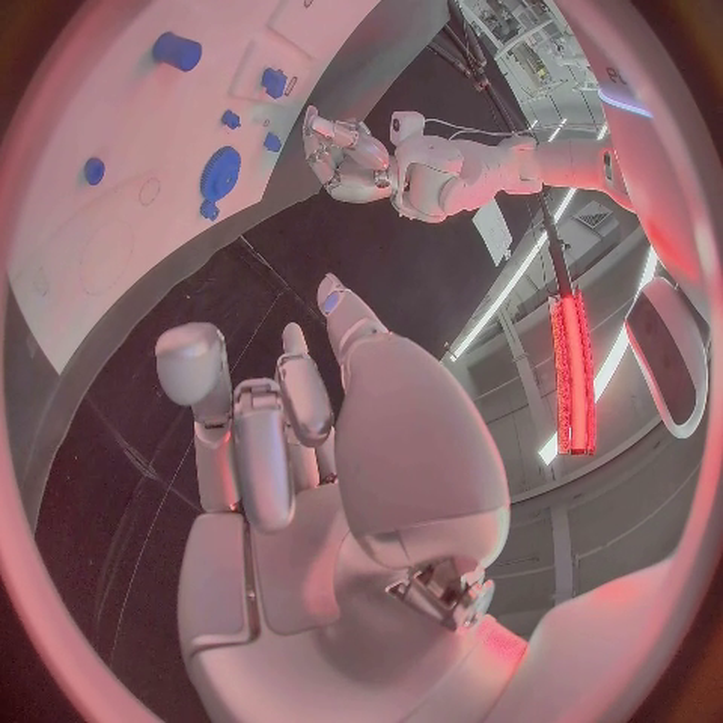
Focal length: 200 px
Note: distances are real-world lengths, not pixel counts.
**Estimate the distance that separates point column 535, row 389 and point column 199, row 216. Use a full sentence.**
The distance of point column 535, row 389 from point column 199, row 216 is about 279.9 centimeters.

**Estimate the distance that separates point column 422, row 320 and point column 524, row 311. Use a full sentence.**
The distance of point column 422, row 320 from point column 524, row 311 is about 275.7 centimeters.

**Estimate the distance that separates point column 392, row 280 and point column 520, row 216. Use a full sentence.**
The distance of point column 392, row 280 from point column 520, row 216 is about 98.3 centimeters.

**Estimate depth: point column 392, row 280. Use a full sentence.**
Along the camera's viewing axis, point column 392, row 280 is 105.8 centimeters out.

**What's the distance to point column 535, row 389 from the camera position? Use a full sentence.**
Point column 535, row 389 sits 176.7 centimeters from the camera.

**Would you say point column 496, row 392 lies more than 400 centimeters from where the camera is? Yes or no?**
no

